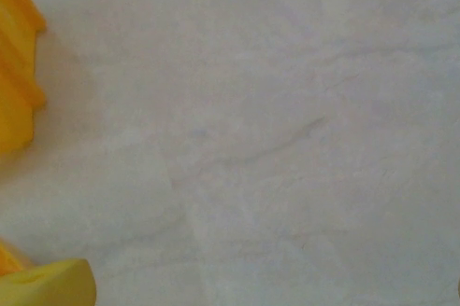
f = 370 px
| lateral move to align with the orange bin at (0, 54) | 5.8 inches left. |
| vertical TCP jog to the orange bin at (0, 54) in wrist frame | 1.0 inches up. |
